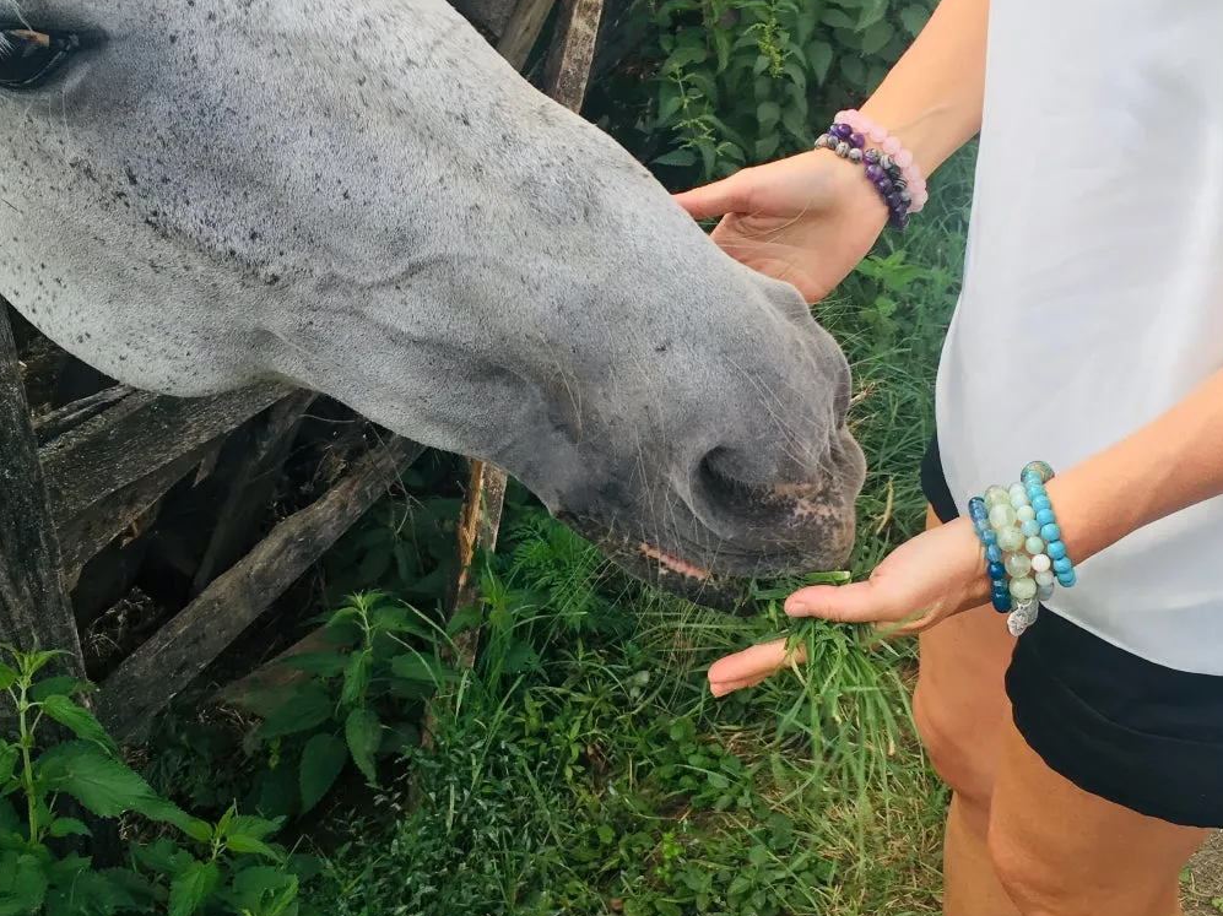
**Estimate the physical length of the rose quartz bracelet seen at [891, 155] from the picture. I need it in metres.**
0.068 m or so.

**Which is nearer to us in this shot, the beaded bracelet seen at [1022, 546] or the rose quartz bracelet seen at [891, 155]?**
Going with the beaded bracelet.

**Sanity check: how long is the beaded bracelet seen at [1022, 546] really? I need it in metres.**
Best guess, 0.077 m.

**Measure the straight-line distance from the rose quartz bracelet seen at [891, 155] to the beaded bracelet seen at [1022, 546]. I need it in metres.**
Close to 0.277 m.

